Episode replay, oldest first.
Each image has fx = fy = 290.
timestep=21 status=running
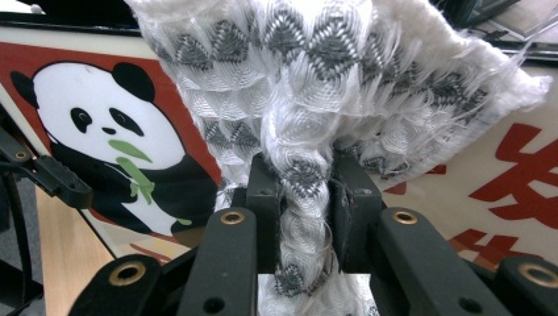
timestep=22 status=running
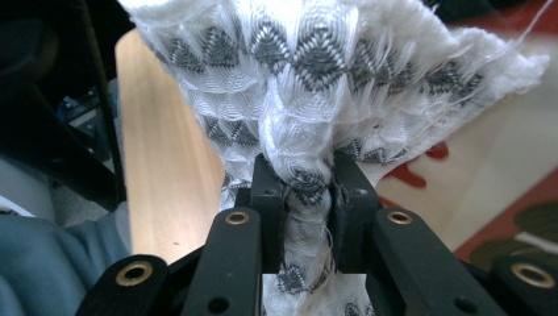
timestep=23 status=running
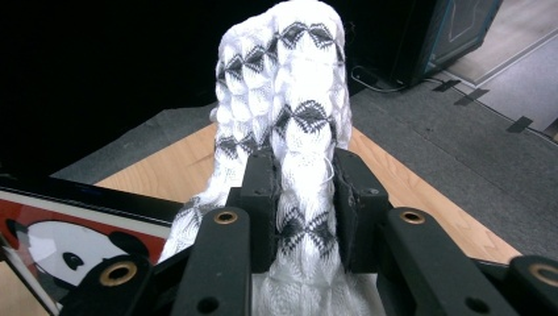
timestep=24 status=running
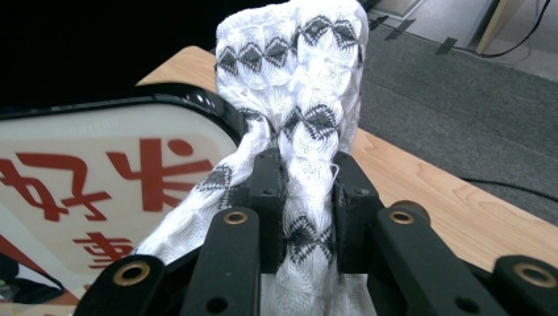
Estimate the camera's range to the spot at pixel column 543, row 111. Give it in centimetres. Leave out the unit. 110.7
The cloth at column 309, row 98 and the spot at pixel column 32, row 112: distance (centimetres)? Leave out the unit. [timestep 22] 37.1
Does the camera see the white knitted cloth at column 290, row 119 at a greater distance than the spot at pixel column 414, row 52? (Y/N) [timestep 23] N.
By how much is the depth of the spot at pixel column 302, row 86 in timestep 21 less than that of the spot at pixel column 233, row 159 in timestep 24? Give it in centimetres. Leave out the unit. 3.2
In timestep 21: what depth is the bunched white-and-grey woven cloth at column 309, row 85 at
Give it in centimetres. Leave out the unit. 6.5
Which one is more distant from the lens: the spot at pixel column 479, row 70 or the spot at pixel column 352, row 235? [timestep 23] spot at pixel column 479, row 70
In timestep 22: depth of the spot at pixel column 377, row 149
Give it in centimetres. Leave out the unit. 9.2
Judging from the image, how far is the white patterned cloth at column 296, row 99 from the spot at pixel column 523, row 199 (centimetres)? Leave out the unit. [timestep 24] 119.0
